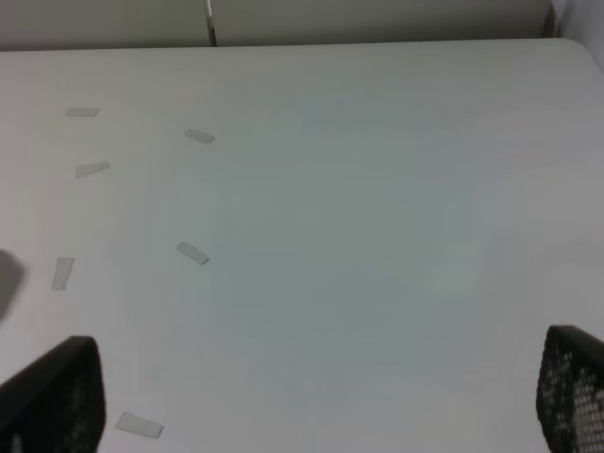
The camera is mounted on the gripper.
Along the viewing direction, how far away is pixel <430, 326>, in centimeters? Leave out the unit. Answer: 42.8
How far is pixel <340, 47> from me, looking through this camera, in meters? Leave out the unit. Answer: 0.700
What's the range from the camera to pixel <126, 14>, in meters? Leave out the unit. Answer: 0.700
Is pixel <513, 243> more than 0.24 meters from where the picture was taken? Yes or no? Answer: yes
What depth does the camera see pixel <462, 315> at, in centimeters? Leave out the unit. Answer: 43.5
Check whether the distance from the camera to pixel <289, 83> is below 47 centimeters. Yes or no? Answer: no
